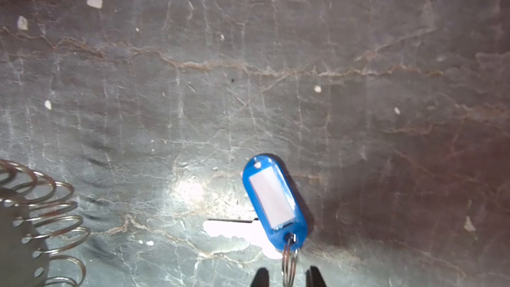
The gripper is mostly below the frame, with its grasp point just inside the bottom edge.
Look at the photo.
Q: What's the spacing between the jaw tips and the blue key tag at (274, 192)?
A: 4 centimeters
